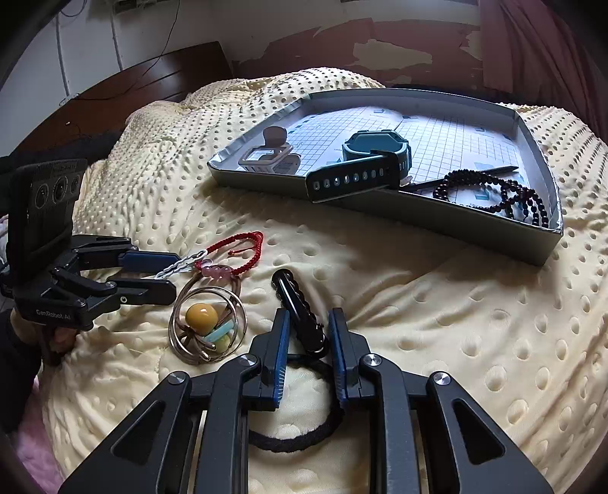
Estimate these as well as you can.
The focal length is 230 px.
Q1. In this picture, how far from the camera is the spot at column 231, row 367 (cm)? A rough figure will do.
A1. 7 centimeters

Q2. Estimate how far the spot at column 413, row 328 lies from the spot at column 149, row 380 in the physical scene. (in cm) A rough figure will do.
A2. 14 centimeters

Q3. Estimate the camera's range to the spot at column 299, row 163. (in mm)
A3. 224 millimeters

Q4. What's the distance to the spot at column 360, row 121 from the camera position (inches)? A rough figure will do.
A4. 11 inches

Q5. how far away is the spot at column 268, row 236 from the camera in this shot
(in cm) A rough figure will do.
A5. 17 centimeters

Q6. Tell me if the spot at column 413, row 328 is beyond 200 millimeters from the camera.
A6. no

